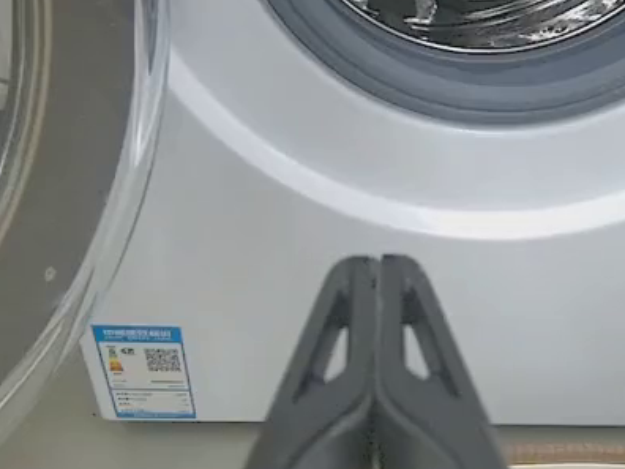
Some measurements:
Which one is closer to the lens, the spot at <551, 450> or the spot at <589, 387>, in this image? the spot at <551, 450>
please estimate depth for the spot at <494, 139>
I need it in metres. ~0.501 m
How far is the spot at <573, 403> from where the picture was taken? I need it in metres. ~0.625 m
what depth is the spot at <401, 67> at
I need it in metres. ~0.481 m
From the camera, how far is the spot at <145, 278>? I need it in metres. ~0.574 m
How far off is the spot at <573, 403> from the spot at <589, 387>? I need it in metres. ~0.022 m
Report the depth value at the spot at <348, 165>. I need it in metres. ~0.521 m
